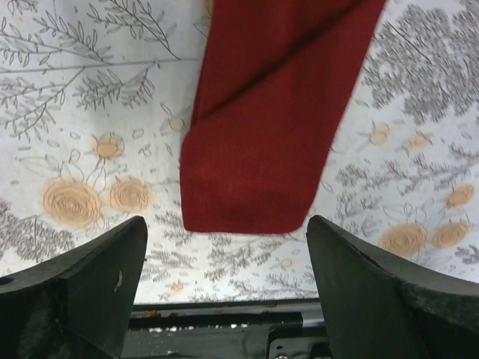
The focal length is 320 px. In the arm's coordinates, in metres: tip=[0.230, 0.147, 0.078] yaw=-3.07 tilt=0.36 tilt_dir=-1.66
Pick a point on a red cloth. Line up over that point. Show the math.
Red cloth: at (285, 51)
Where the gripper would land: (221, 159)
Offset right in the picture ≈ 0.037 m
Offset up in the picture ≈ 0.064 m
Picture right, in the arm's axes = (cos(yaw), sin(yaw)) = (cos(-3.07), sin(-3.07)) = (-0.997, -0.072)
Picture up, in the arm's axes = (-sin(yaw), cos(yaw)) = (0.072, -0.997)
Move = offset right × picture right + offset up × picture up = 0.037 × (-0.997, -0.072) + 0.064 × (0.072, -0.997) = (-0.032, -0.066) m
Target = tip + move = (0.230, 0.147) + (-0.032, -0.066) = (0.198, 0.081) m
Length of the move = √((-0.032)² + (-0.066)²) = 0.073 m
Lined up before the move (within 0.02 m)? 0.073 ≥ 0.02, so no
